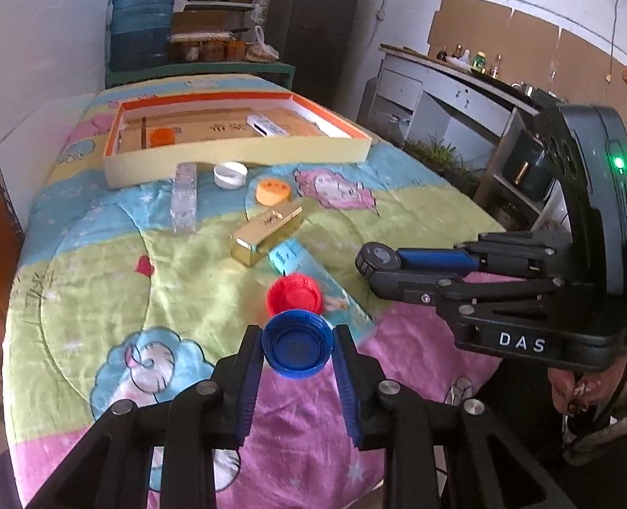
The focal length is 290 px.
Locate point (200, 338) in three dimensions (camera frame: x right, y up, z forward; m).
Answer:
(-0.057, -0.043, 0.132)

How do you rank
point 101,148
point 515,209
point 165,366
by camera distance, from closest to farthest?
1. point 165,366
2. point 101,148
3. point 515,209

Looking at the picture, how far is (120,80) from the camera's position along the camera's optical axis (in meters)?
0.724

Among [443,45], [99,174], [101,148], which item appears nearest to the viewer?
[99,174]

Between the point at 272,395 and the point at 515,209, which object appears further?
the point at 515,209

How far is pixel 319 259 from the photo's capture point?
19.7 cm

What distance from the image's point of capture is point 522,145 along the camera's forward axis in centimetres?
99.3

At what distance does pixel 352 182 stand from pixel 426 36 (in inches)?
82.33

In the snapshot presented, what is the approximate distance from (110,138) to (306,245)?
0.234 metres

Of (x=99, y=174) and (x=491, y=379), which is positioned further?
(x=99, y=174)

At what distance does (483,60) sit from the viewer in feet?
3.971

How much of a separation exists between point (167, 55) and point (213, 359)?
1204 millimetres

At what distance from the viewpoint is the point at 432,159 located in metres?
1.340

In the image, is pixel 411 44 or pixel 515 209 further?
pixel 411 44

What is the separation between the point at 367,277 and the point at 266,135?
0.808 feet

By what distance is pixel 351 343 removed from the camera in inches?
4.16

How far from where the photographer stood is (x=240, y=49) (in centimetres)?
97.4

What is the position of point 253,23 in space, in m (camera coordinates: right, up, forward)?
(-0.429, 1.771, 1.609)

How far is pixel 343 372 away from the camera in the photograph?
9.2cm

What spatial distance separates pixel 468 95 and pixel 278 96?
3.445ft

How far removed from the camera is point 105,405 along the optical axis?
0.092 meters

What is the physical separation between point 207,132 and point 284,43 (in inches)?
78.24

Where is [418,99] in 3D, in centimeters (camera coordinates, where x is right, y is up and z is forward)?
(56.1, 81.3, 126.3)
